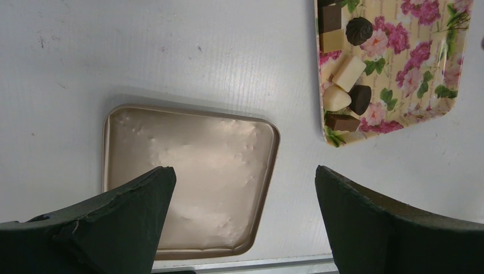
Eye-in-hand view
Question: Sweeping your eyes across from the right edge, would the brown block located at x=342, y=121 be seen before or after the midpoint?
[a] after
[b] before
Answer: b

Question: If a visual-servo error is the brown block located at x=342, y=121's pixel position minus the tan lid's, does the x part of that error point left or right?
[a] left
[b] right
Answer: b

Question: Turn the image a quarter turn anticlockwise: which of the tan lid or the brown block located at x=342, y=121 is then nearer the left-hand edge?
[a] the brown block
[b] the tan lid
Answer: a

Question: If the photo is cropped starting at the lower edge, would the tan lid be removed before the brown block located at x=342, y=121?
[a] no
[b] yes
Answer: b

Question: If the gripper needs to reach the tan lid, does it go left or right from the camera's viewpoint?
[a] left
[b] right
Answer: a

